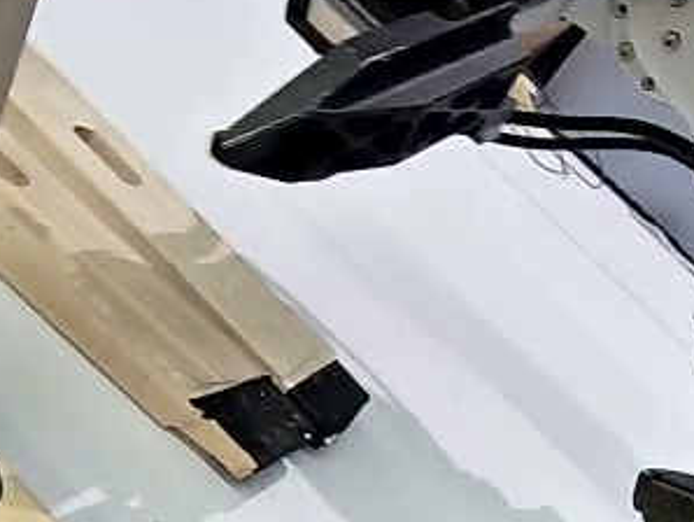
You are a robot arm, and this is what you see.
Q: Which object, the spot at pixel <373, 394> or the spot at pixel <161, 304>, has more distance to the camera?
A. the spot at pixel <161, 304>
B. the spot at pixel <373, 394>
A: B
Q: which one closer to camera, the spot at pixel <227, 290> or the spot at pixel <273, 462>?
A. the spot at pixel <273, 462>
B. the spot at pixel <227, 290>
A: A
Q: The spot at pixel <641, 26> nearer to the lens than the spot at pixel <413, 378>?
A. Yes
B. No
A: A
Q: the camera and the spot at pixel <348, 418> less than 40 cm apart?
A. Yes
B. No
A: A
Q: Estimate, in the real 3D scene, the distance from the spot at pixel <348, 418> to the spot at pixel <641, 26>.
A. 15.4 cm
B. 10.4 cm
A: A
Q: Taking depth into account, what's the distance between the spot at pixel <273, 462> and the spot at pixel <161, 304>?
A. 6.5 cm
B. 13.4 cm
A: A
